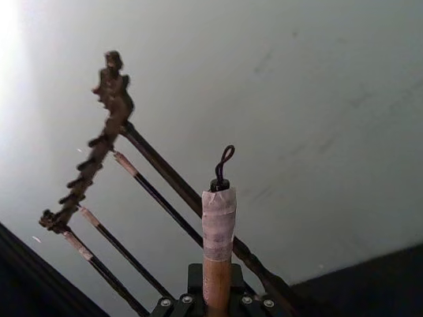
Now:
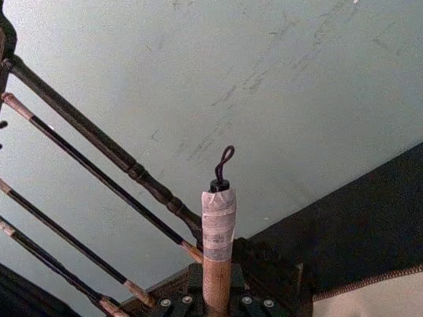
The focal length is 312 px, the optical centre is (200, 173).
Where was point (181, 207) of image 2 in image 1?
[258, 264]
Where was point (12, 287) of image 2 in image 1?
[63, 293]
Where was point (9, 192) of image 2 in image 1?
[98, 226]
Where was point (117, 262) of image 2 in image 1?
[165, 285]
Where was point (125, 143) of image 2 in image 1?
[191, 180]
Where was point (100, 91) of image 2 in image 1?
[175, 133]
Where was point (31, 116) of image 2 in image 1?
[137, 173]
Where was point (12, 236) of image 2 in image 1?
[89, 260]
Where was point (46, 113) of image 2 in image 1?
[122, 146]
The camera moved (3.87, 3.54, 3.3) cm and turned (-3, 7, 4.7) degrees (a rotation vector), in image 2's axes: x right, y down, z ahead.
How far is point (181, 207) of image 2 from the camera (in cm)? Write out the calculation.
In image 1: (258, 264)
Lens distortion: small
Corrected for the turn = (258, 264) rotated by (3, -7, -4.7) degrees = (225, 242)
Disparity in x = 225 − 181 = 44 px
Pixels from centre = 225 − 200 = 25 px
Depth = (focal length × move right − pixels from centre × move ahead) / disparity = (312 × 3.87 − 25 × 3.3) / 44 = (1207.44 − 82.5) / 44 = 1124.94 / 44 = 25.6 cm
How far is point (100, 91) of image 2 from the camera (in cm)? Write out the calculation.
In image 1: (175, 133)
Lens distortion: small
Corrected for the turn = (175, 133) rotated by (3, -7, -4.7) degrees = (132, 119)
Disparity in x = 132 − 100 = 32 px
Pixels from centre = 132 − 200 = -68 px
Depth = (focal length × move right − pixels from centre × move ahead) / disparity = (312 × 3.87 − (-68) × 3.3) / 32 = (1207.44 − (-224.4)) / 32 = 1431.84 / 32 = 44.7 cm
